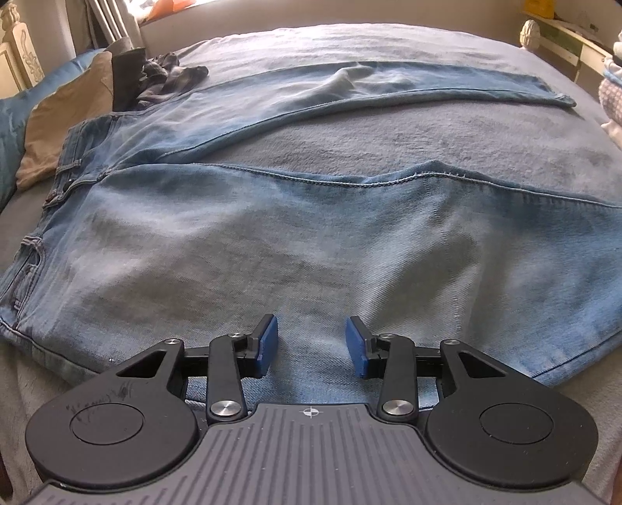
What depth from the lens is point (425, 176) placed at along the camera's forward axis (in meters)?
0.189

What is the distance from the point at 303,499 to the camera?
0.038m

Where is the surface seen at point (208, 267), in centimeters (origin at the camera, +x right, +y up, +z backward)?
(-6.8, -0.9, -18.2)

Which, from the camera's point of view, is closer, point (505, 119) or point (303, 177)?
point (303, 177)

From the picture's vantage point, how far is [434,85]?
0.331 m

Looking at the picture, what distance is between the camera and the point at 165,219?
20.4 centimetres

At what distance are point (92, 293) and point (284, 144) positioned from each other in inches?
8.26

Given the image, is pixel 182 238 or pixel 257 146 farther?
pixel 257 146

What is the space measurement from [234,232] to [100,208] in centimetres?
14.4

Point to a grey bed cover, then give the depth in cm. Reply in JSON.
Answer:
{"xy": [388, 131], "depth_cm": 26.6}

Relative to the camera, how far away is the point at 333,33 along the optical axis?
0.561 m

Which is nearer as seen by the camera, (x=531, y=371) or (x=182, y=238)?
(x=531, y=371)

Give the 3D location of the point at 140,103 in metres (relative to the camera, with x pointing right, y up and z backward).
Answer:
(-0.296, 0.260, -0.385)

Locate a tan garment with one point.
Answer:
(65, 116)

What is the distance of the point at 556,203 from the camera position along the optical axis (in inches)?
7.68

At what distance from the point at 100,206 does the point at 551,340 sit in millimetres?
371

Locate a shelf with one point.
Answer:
(563, 35)

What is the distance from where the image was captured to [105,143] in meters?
0.310

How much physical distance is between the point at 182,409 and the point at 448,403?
0.066 meters

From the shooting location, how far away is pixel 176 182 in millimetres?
224
